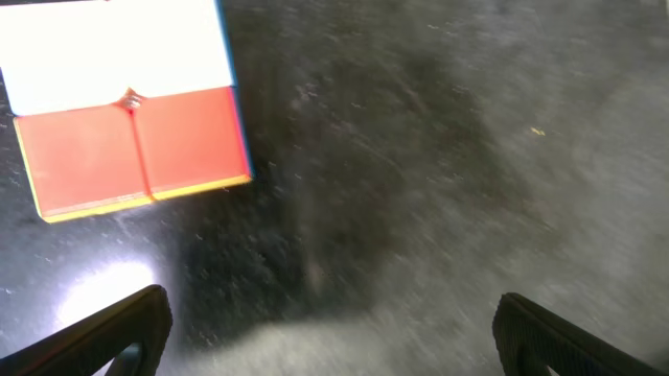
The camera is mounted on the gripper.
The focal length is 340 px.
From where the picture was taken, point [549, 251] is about 18cm away.
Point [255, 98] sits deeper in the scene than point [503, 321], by 5cm.
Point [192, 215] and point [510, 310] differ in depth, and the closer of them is point [510, 310].
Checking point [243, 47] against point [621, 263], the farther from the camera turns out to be point [621, 263].
